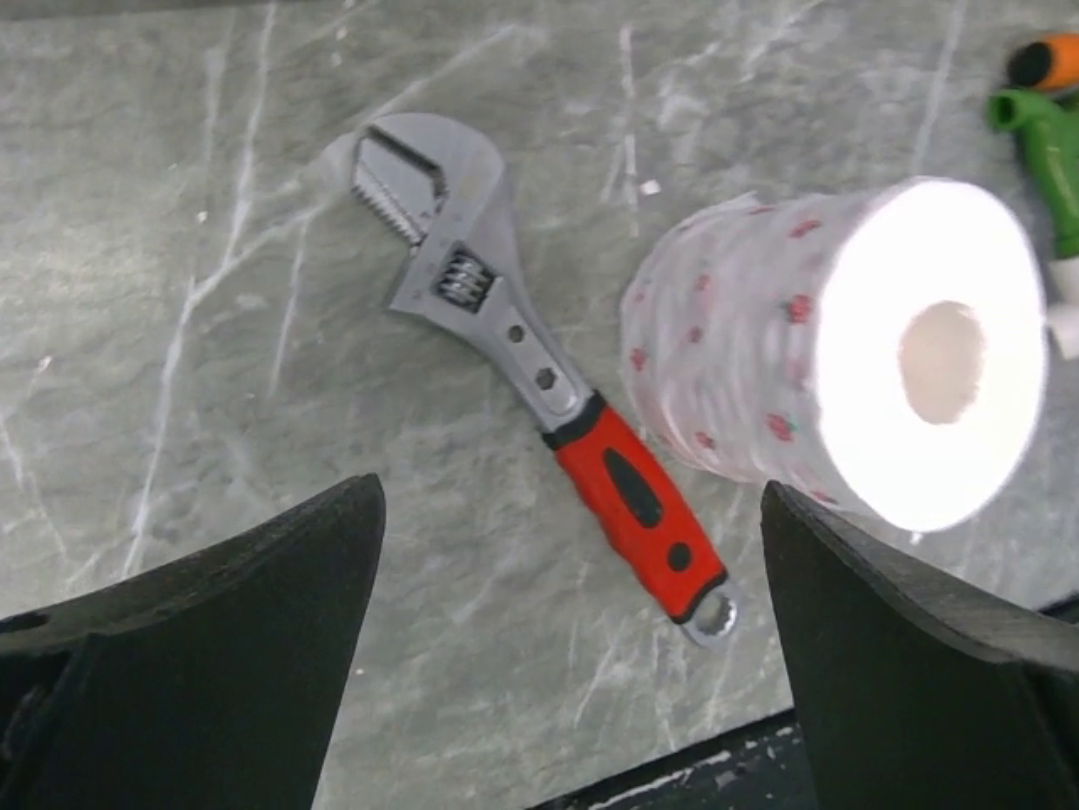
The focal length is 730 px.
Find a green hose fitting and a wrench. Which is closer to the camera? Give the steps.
Green hose fitting: at (1076, 127), depth ≈ 38.1 cm
Wrench: at (430, 169), depth ≈ 24.4 cm
Comparison: 24.4 < 38.1
Answer: wrench
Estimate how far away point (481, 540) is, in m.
0.28
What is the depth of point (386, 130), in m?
0.23
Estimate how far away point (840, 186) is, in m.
0.35
